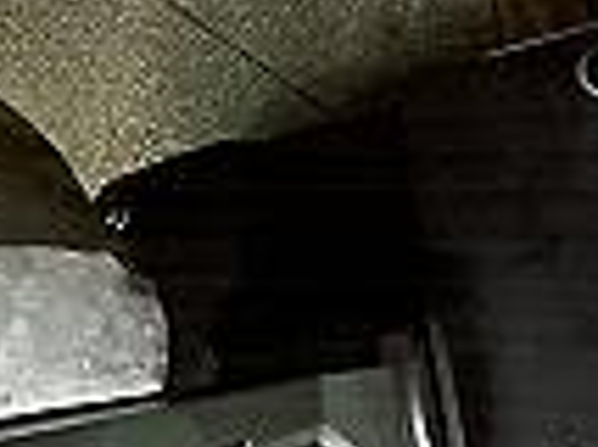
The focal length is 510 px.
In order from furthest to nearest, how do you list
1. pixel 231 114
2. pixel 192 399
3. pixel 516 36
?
pixel 231 114 → pixel 516 36 → pixel 192 399

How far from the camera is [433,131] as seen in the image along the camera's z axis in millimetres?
461

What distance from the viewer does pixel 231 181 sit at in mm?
574

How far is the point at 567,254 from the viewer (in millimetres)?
383

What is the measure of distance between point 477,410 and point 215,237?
0.32 meters

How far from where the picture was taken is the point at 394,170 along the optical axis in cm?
47.8

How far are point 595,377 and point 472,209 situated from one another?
0.16 m

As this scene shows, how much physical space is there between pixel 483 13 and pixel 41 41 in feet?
3.12

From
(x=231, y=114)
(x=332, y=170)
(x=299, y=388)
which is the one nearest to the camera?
(x=299, y=388)

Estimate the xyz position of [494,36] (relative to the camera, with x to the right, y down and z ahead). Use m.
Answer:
(0.286, -0.274, 0.719)

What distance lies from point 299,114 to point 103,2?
1.816ft

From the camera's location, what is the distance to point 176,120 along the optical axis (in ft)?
3.25

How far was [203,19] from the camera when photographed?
996 mm

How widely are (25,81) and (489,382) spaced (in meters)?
1.20

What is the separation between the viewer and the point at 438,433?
0.35 m

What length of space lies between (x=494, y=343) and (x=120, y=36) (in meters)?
0.99

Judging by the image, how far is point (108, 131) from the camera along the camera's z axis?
1055 millimetres

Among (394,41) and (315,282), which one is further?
(394,41)

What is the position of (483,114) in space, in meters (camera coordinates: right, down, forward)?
(0.166, -0.098, 0.443)

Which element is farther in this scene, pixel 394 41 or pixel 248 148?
pixel 394 41

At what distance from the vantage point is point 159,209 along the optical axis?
60.8cm

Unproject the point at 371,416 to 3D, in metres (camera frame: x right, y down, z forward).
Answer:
(0.044, 0.118, 0.303)
